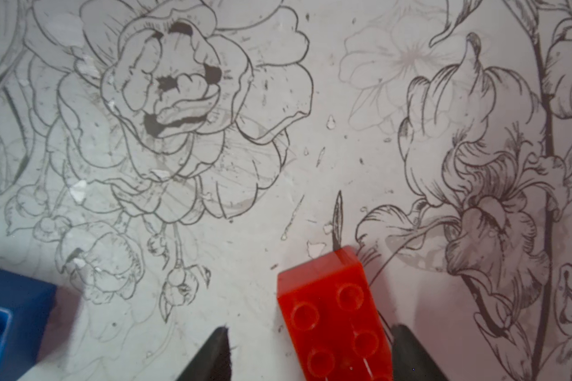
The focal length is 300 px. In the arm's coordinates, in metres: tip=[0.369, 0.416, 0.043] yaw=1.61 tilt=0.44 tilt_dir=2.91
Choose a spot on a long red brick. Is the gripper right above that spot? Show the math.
Long red brick: at (336, 342)
Going straight down, the gripper lands at: (310, 330)
Offset right in the image ~ 0.010 m
Offset up in the image ~ -0.005 m
Image right, in the arm's axes = (cos(yaw), sin(yaw)) = (cos(1.61), sin(1.61)) = (-0.039, 0.999)
Image up, in the arm's axes = (-sin(yaw), cos(yaw)) = (-0.999, -0.039)
Move = offset right * image right + offset up * image up = 0.010 * (-0.039, 0.999) + (-0.005) * (-0.999, -0.039) = (0.005, 0.010) m
New position = tip + move = (0.369, 0.416) + (0.005, 0.010) = (0.374, 0.426) m
Distance to move = sqrt(0.005**2 + 0.010**2) = 0.011 m
Lined up (within 0.02 m)? 0.011 < 0.02, so yes
